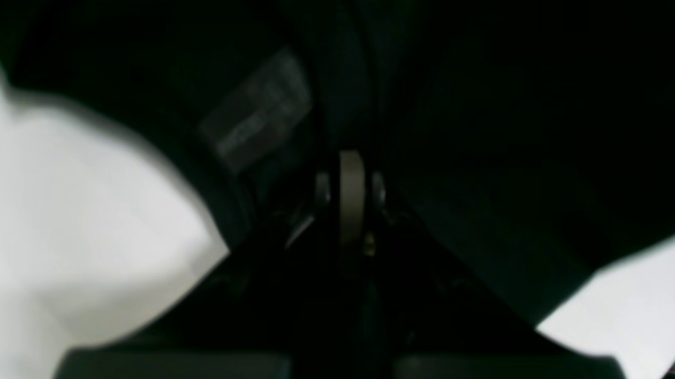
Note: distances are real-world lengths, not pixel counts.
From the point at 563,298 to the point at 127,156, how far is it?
0.20 m

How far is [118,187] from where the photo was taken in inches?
4.62

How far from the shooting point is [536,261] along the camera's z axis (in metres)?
0.13

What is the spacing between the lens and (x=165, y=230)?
120 mm

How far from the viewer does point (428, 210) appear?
0.12m

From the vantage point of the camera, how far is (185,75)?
0.11 m

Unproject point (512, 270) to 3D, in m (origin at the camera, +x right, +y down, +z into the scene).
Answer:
(0.079, 0.036, 0.129)

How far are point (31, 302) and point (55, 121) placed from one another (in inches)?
3.21

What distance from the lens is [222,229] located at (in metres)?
0.12

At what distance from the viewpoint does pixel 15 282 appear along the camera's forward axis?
12.5cm

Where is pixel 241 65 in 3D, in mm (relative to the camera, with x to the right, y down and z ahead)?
(-36, -47, 111)

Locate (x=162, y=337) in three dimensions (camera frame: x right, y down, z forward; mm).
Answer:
(-30, 25, 50)

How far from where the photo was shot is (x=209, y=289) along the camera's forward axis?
60 mm

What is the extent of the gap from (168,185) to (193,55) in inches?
2.04

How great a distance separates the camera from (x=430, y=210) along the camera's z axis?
4.91 inches

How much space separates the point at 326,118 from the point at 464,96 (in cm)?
5.8

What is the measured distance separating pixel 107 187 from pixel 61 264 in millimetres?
42
